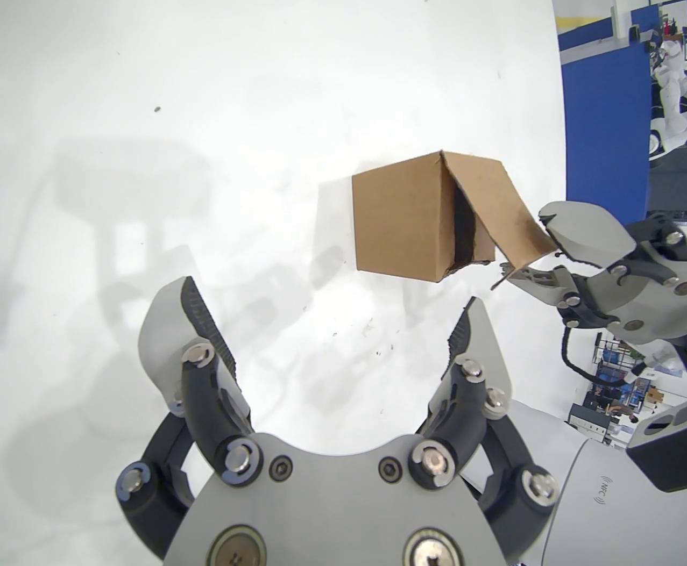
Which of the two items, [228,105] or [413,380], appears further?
[413,380]

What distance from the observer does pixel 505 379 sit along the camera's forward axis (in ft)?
0.273

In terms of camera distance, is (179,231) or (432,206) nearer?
(179,231)

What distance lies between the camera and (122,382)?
0.134 metres

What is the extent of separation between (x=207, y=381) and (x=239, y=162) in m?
0.136

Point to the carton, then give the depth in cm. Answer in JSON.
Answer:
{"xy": [401, 220], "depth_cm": 18.4}

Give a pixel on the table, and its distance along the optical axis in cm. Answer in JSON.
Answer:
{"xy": [161, 107], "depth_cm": 12.8}

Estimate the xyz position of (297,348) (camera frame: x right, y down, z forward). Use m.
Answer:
(-0.037, 0.053, 0.204)

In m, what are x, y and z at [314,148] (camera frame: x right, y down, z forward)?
(-0.021, -0.099, 0.188)

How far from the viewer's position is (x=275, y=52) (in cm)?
16.0

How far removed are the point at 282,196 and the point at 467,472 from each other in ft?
1.609

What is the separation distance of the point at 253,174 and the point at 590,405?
8555mm

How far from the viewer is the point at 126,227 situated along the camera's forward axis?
12.6 centimetres

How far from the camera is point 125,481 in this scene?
58mm

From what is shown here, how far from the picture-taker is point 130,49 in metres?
0.115

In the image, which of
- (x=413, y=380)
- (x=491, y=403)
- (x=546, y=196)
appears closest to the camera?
(x=491, y=403)

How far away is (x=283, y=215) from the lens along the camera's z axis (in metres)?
0.181

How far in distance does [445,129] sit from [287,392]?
1.012 feet

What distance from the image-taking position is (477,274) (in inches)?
14.81
